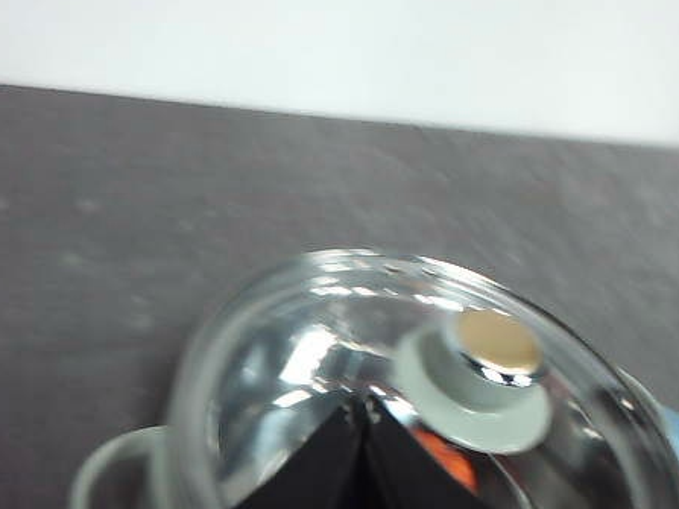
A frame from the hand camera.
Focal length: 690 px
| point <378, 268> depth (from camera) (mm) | 387 |
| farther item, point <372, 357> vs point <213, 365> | point <372, 357> |
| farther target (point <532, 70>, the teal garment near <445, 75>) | No teal garment visible |
